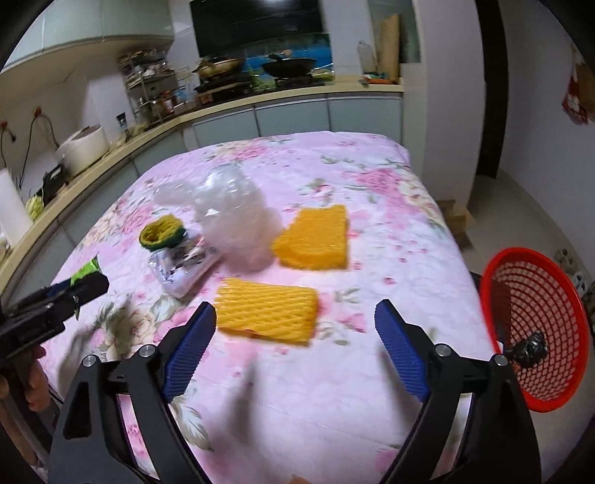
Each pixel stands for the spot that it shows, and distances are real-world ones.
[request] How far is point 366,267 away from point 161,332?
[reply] 18.9 cm
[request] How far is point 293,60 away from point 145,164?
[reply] 89.3 cm
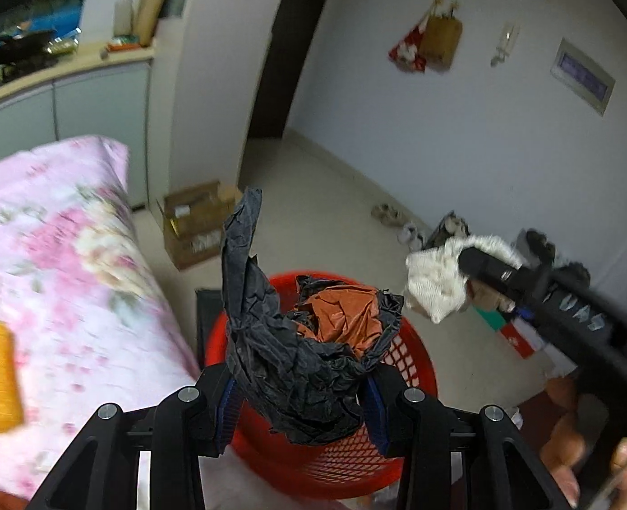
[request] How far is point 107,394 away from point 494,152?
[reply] 178.3 cm
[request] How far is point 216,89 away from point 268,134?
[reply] 149.0 cm
